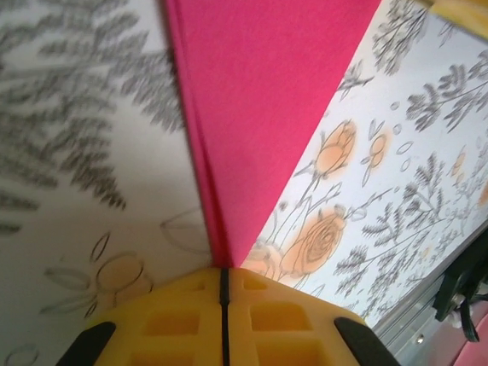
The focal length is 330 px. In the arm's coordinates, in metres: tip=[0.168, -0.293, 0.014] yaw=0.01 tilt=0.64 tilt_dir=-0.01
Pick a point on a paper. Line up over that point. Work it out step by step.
Paper: pixel (275, 84)
Going straight down, the gripper lands at: (219, 278)
Error right in the image: about 0.016 m
Error up in the image: about 0.053 m
Image right, in the arm's axes = (cos(yaw), sin(yaw)) = (cos(0.01), sin(0.01)) = (1.000, 0.010)
Image up, in the arm's axes = (-sin(yaw), cos(yaw)) = (-0.010, 1.000)
Move = error right * image right + error up * image up = 0.016 * (1.000, 0.010) + 0.053 * (-0.010, 1.000) = (0.015, 0.053) m
Goal = tip + move = (0.168, -0.293) + (0.015, 0.053) = (0.183, -0.240) m
Length of the move = sqrt(0.015^2 + 0.053^2) = 0.055 m
Lined up to begin with (within 0.02 m)? 0.055 >= 0.02, so no
